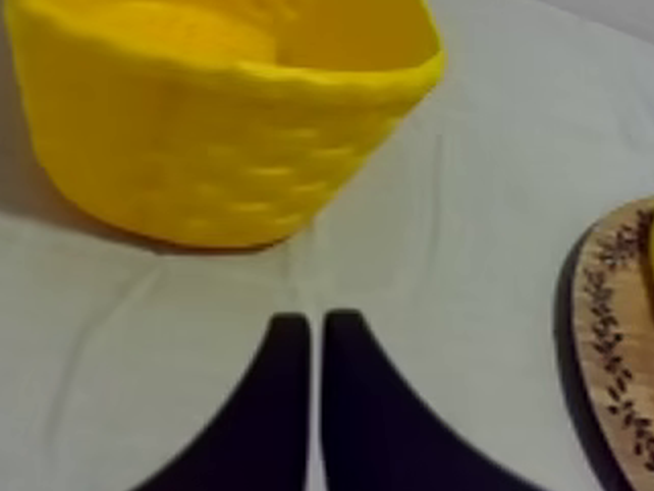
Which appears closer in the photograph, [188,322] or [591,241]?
[188,322]

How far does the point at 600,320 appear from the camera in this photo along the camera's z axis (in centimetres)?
41.2

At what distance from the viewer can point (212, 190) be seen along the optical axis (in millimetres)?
335

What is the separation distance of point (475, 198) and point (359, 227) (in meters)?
0.09

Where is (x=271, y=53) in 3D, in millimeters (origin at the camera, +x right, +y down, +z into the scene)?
(-35, -123, 499)

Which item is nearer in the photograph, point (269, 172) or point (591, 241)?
point (269, 172)

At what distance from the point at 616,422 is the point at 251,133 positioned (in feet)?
0.73

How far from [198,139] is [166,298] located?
0.08 meters

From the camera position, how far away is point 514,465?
0.34 m

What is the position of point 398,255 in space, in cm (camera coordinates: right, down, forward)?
(3.8, 0.5, 42.0)

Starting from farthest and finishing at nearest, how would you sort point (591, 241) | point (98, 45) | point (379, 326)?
point (591, 241) > point (379, 326) > point (98, 45)

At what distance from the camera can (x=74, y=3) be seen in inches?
16.91

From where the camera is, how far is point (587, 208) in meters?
0.50

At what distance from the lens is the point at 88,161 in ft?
1.08

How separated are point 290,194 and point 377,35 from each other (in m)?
0.11

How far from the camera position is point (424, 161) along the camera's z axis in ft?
1.59

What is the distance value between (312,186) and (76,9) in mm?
198

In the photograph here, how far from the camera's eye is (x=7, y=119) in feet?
1.31

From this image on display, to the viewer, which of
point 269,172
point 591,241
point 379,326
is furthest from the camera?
point 591,241

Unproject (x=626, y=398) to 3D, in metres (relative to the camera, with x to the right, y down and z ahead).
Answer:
(0.153, 0.079, 0.378)

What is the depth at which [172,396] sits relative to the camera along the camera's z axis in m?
0.32

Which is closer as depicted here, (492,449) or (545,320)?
(492,449)

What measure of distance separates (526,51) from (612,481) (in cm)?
39.4
